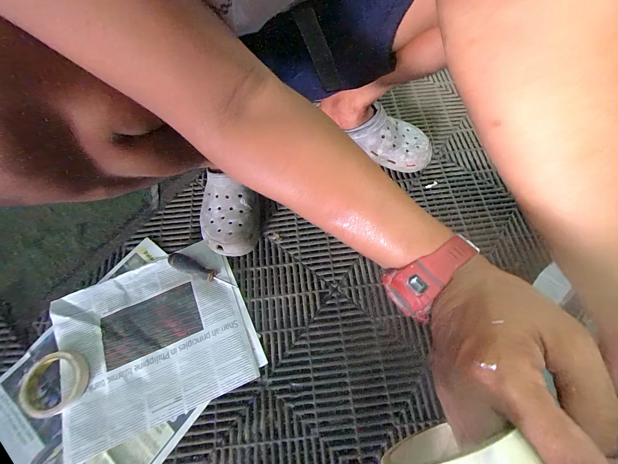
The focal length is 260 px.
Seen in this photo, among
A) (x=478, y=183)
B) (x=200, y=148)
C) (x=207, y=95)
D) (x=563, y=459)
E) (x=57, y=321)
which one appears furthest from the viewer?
(x=478, y=183)

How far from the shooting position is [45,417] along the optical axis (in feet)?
1.353

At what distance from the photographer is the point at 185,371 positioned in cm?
44.8

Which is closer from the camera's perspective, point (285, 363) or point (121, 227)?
point (285, 363)

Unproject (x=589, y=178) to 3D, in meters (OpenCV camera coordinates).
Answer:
(0.185, -0.035, 0.172)

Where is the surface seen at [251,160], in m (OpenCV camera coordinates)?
(-0.045, -0.056, 0.202)

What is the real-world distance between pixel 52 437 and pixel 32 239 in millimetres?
437

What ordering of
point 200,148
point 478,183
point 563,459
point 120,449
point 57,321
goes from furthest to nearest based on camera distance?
1. point 478,183
2. point 57,321
3. point 120,449
4. point 200,148
5. point 563,459

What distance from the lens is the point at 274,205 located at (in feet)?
1.888

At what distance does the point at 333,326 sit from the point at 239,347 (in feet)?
0.559

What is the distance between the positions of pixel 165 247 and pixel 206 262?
0.340 ft

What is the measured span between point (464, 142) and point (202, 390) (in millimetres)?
758

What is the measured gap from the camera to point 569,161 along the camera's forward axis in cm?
17.3

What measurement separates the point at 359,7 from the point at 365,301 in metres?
0.439

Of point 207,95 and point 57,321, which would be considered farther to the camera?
point 57,321

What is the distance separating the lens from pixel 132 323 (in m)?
0.477

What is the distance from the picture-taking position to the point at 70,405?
42.0 centimetres

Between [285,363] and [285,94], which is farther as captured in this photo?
[285,363]

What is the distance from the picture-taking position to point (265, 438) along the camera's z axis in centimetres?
41.2

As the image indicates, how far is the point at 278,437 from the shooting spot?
411mm

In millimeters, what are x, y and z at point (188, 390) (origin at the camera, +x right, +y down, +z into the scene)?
(-201, 264, 433)

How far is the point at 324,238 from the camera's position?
543 mm

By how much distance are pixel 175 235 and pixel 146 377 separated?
26.9cm
